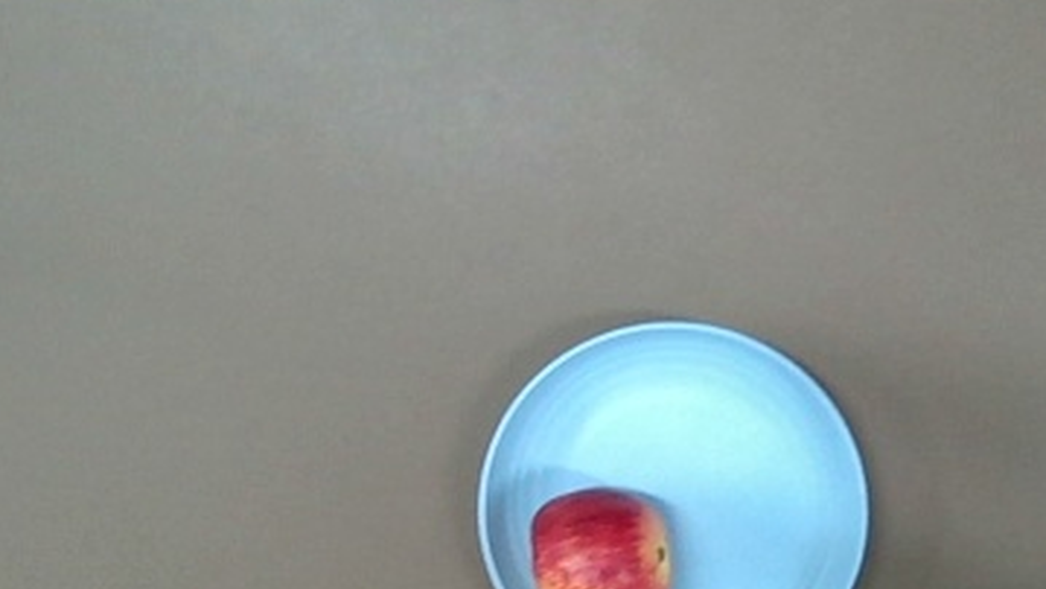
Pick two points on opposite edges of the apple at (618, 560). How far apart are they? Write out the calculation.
Physical size ~ 6.7 cm
Edge pixels: (533, 568), (670, 556)
Size in pixels = sqrt((670 - 533)**2 + (568 - 556)**2) = 138 px
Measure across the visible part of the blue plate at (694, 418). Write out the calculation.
Physical size ~ 20.1 cm
Edge pixels: (479, 511), (866, 511)
Size in pixels = 866 - 479 = 387 px
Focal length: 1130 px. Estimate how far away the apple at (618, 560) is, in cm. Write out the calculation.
Depth = focal length * physical size / size in pixels = 1130 * 6.7 / 138 = 54.9 cm
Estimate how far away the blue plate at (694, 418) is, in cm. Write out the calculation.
Depth = focal length * physical size / size in pixels = 1130 * 20.1 / 387 = 58.7 cm
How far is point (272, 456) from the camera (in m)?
0.62
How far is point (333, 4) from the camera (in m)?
0.58
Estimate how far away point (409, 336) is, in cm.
60.3
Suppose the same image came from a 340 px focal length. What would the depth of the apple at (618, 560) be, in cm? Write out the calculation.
Depth = focal length * physical size / size in pixels = 340 * 6.7 / 138 = 16.5 cm
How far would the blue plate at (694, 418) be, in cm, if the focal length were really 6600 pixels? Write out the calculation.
Depth = focal length * physical size / size in pixels = 6600 * 20.1 / 387 = 342.8 cm
